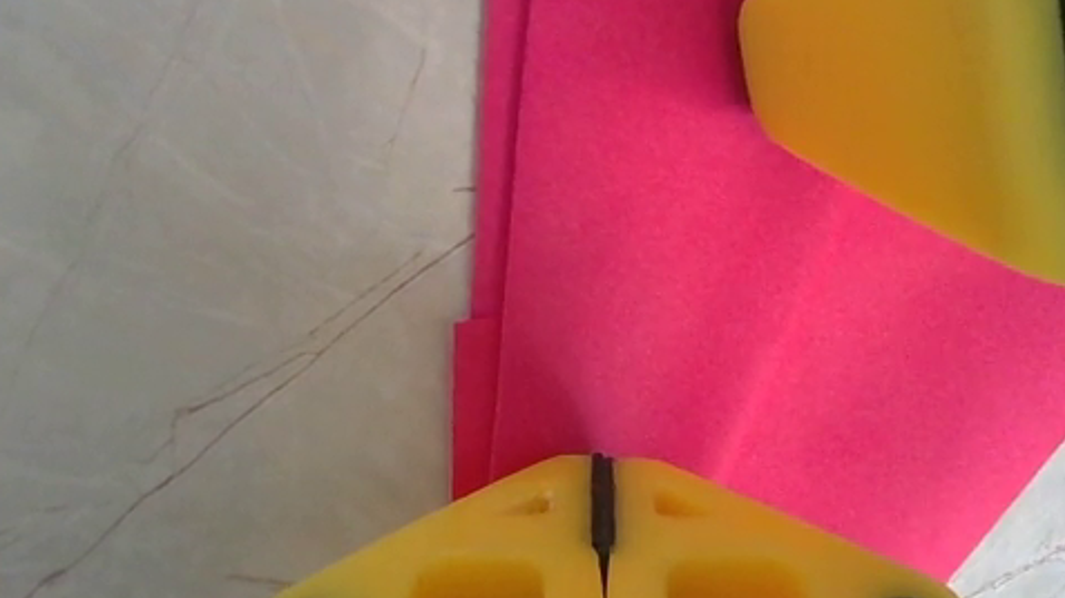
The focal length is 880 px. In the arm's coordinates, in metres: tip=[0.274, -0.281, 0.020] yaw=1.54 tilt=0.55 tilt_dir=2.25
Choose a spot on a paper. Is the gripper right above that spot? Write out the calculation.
Paper: pixel (722, 315)
Where the gripper would land: (590, 496)
Gap right in the picture ≈ 0.015 m
Gap up in the picture ≈ 0.018 m
Picture right, in the arm's axes = (cos(yaw), sin(yaw)) = (cos(1.54), sin(1.54)) = (0.031, 1.000)
Picture up, in the arm's axes = (-sin(yaw), cos(yaw)) = (-1.000, 0.031)
Move = gap right × picture right + gap up × picture up = 0.015 × (0.031, 1.000) + 0.018 × (-1.000, 0.031) = (-0.018, 0.016) m
Goal = tip + move = (0.274, -0.281) + (-0.018, 0.016) = (0.256, -0.265) m
Length of the move = √((-0.018)² + 0.016²) = 0.024 m
Lined up (within 0.02 m)? 0.024 ≥ 0.02, so no
